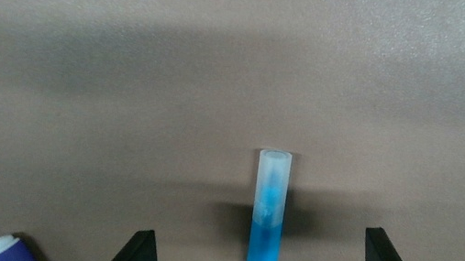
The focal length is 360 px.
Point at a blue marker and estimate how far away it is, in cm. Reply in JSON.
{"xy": [269, 200], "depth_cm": 17.1}
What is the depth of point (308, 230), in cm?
18.3
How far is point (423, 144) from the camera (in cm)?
17.3
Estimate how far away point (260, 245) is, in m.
0.175
